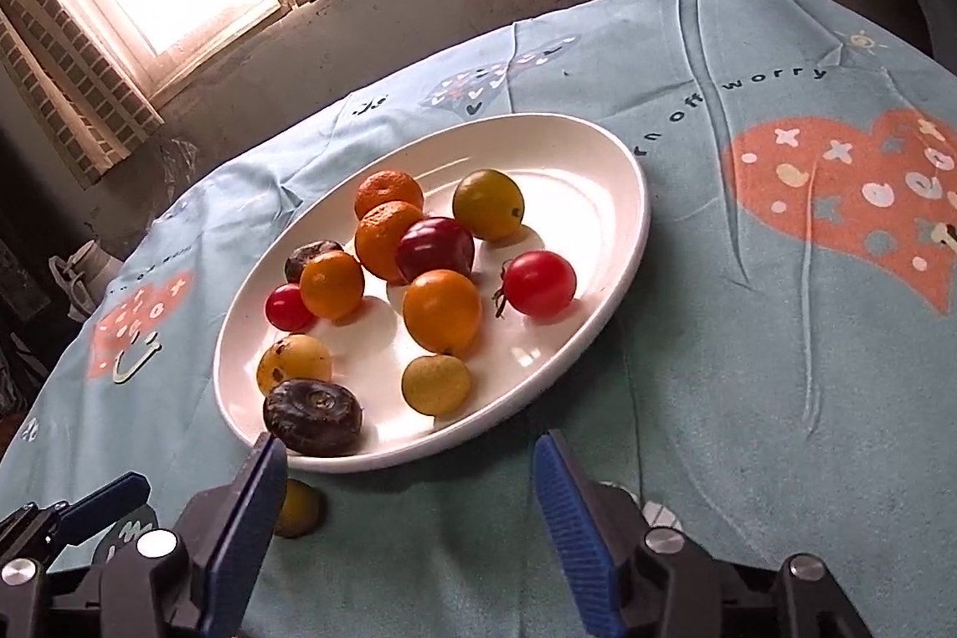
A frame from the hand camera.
Question: Which has less clearance from the photo's top edge, the orange fruit at (442, 303) or the dark passion fruit at (316, 416)?
Answer: the orange fruit

Question: To tow the dark passion fruit at (316, 416) toward the nearer side edge of the picture, do you pull it right?
Answer: no

